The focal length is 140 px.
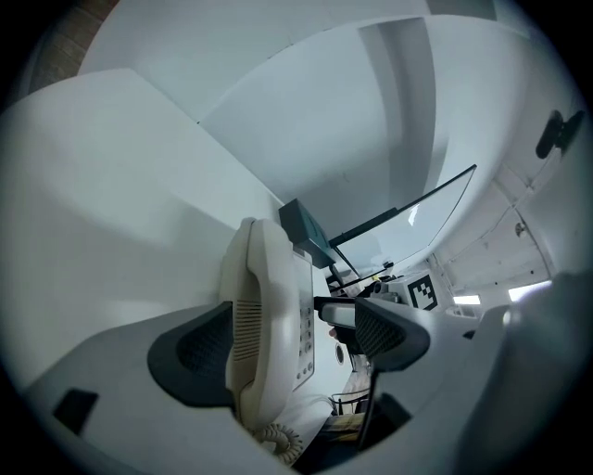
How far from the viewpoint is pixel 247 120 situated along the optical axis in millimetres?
388

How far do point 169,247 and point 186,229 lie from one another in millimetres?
34

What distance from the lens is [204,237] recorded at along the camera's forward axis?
0.166m

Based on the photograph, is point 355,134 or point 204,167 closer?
point 204,167

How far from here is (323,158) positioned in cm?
57.8

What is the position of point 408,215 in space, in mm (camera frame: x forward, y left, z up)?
(557, -530, 90)

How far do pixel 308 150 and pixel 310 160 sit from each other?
46 mm

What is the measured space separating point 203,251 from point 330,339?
0.374m

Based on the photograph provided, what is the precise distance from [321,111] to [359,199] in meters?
0.585

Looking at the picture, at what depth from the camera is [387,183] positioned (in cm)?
76.2

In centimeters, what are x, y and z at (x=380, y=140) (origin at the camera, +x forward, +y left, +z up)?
(53.0, -39.8, 44.5)

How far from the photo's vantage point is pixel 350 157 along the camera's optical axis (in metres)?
0.591

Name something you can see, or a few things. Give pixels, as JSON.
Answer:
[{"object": "handset", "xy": [256, 314]}]

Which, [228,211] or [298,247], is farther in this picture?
[298,247]

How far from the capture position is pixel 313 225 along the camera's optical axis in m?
0.436

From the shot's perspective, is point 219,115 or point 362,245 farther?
point 362,245

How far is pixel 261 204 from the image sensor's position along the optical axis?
34.7 centimetres

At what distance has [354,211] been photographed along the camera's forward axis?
93.4cm
